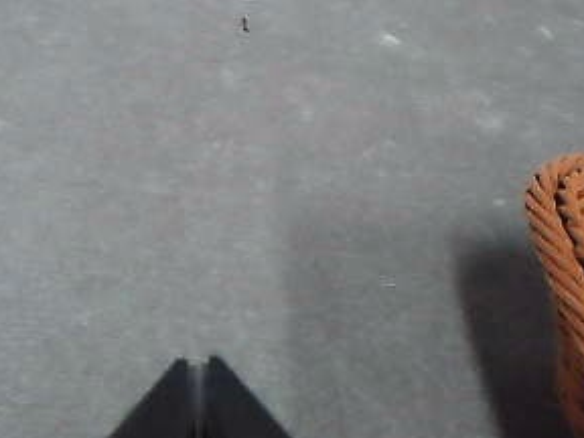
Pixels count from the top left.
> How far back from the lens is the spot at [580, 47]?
Approximately 53.6 cm.
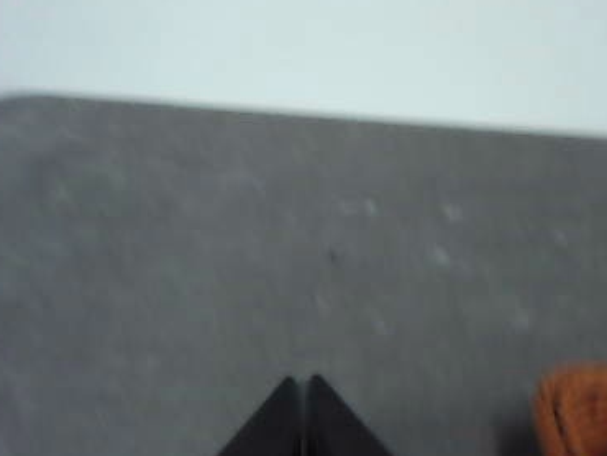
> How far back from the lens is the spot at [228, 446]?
Approximately 10.2 cm.
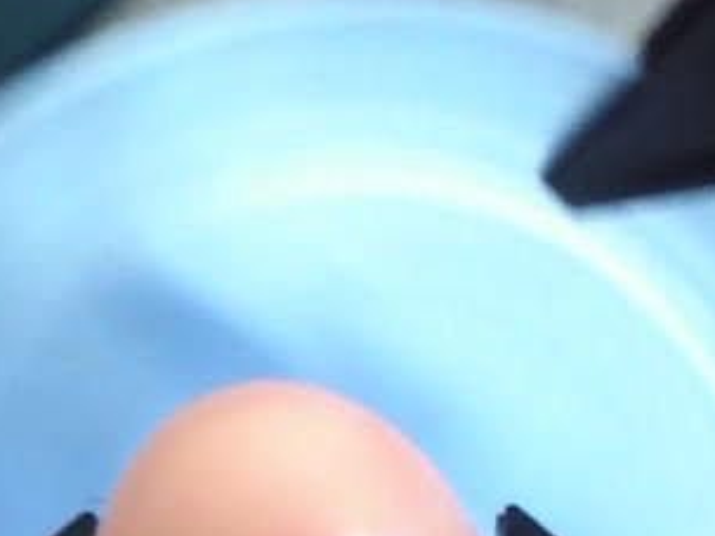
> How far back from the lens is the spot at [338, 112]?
Approximately 21.0 cm.
